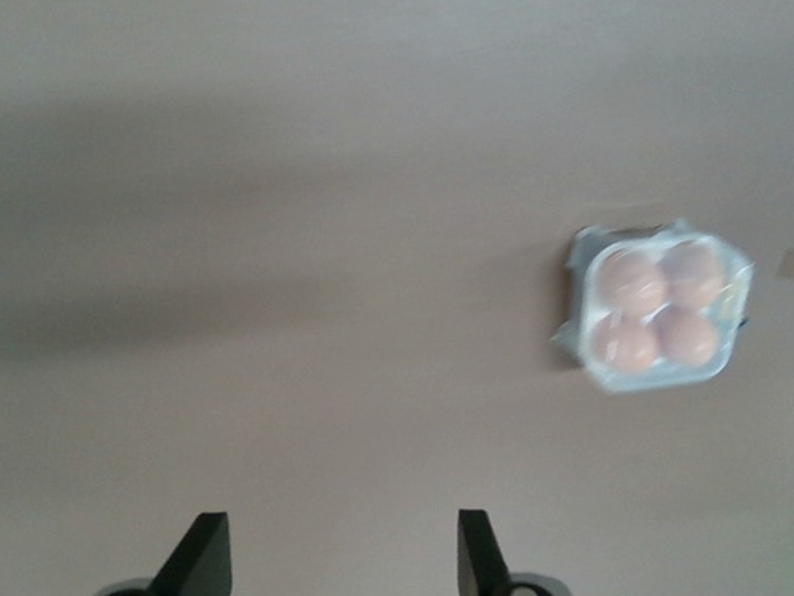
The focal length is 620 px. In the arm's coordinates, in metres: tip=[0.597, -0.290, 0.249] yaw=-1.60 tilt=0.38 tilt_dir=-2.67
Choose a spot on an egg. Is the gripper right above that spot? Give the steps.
Egg: pixel (628, 277)
Going straight down, the gripper lands at: (290, 248)
Offset right in the picture ≈ 0.211 m
Offset up in the picture ≈ -0.020 m
Picture right, in the arm's axes = (cos(yaw), sin(yaw)) = (cos(-1.60), sin(-1.60)) = (-0.029, -1.000)
Picture up, in the arm's axes = (-sin(yaw), cos(yaw)) = (1.000, -0.029)
Move = offset right * picture right + offset up * picture up = 0.211 * (-0.029, -1.000) + (-0.020) * (1.000, -0.029) = (-0.026, -0.210) m
Goal = tip + move = (0.597, -0.290) + (-0.026, -0.210) = (0.571, -0.500) m
Distance to move = sqrt((-0.026)^2 + (-0.210)^2) = 0.212 m
Lined up (within 0.02 m)? 0.212 >= 0.02, so no
